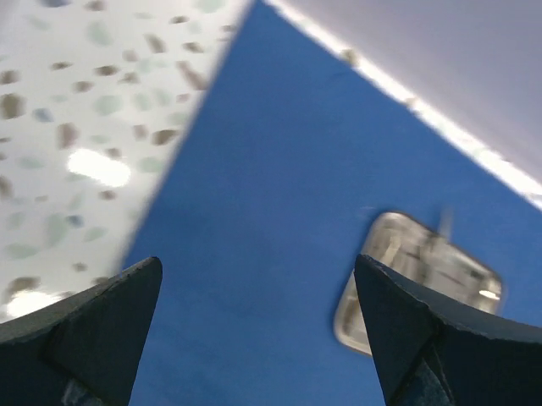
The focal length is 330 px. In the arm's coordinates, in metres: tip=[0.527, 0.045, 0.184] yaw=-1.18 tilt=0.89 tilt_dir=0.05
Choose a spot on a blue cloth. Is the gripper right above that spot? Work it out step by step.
Blue cloth: pixel (298, 152)
Where the gripper would land: (195, 230)
Error right in the image ≈ 0.101 m
Error up in the image ≈ 0.075 m
Image right, in the arm's axes = (cos(yaw), sin(yaw)) = (cos(-1.18), sin(-1.18)) = (0.381, -0.925)
Image up, in the arm's axes = (-sin(yaw), cos(yaw)) = (0.925, 0.381)
Move = error right · image right + error up · image up = 0.101 · (0.381, -0.925) + 0.075 · (0.925, 0.381) = (0.108, -0.065) m
New position = tip + move = (0.527, 0.045) + (0.108, -0.065) = (0.635, -0.020) m
Length of the move = √(0.108² + (-0.065)²) = 0.126 m
Lined up (within 0.02 m)? 0.126 ≥ 0.02, so no
